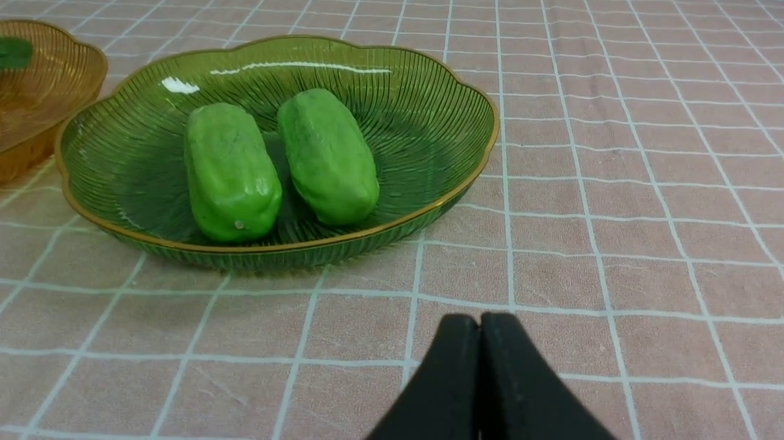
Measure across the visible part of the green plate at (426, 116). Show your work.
Physical size ≈ 24.1 cm
Opposite edges: (63, 190), (497, 118)
Apparent size = sqrt((497 - 63)^2 + (190 - 118)^2) = 440 px
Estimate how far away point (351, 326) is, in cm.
30.8
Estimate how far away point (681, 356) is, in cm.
30.2
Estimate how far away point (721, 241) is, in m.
0.374
